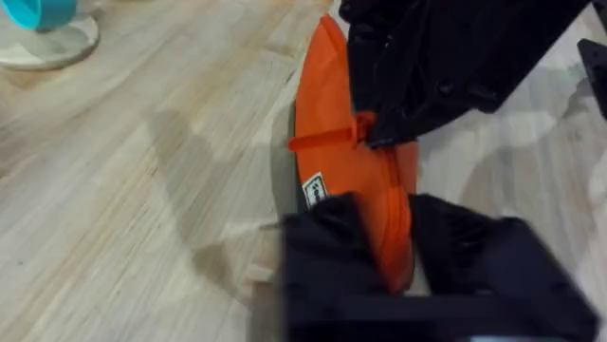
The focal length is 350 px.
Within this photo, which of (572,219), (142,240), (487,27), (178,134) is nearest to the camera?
(487,27)

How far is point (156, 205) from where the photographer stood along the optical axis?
257mm

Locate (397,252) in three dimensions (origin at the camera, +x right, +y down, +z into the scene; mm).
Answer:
(52, 42, 186)

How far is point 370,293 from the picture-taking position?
126mm

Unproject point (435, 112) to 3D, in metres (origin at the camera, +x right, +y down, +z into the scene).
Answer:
(0.056, -0.025, 0.142)

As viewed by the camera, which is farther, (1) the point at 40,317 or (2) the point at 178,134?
(2) the point at 178,134

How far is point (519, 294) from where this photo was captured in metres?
0.127

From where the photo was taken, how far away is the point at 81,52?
32.7cm

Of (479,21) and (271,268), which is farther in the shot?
(271,268)

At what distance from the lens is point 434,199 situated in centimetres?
17.9

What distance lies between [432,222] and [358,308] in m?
0.083

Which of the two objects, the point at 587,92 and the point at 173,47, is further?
the point at 587,92

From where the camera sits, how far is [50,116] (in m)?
0.287

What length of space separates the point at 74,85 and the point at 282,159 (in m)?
0.198

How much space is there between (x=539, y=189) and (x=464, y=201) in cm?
9.3

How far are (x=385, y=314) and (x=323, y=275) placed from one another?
0.113ft

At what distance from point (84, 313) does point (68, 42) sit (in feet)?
0.850

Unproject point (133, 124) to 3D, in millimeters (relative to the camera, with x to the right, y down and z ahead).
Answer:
(-144, -43, 297)

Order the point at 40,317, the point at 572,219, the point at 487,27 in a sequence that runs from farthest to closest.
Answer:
the point at 572,219 → the point at 40,317 → the point at 487,27

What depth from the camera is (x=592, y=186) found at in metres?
0.359

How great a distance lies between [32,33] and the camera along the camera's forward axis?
1.070ft

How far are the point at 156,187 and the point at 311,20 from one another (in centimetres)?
30.5

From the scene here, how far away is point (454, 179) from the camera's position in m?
0.329
